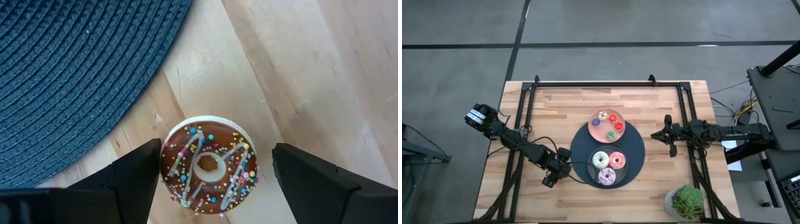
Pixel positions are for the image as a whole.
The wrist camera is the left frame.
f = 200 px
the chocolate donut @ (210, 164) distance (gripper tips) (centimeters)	1.2
